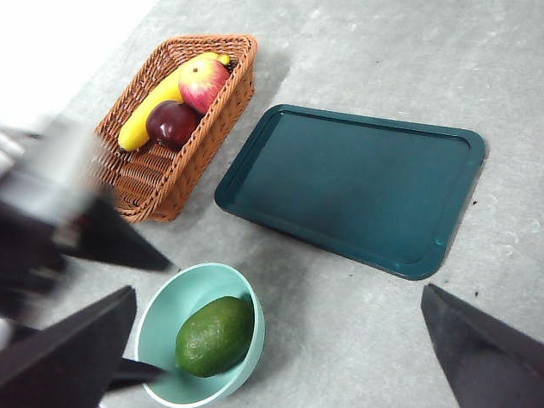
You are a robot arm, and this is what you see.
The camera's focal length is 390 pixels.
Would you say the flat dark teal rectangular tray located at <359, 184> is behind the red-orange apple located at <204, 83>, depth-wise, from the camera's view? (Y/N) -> N.
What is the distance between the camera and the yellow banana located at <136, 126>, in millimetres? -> ~538 mm.
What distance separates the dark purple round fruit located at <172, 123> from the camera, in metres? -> ~0.495 m.
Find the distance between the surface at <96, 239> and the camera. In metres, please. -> ~0.238 m.
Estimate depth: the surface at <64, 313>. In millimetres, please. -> ~481 mm.
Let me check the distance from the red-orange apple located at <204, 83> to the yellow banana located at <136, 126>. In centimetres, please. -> ~11.9 cm.
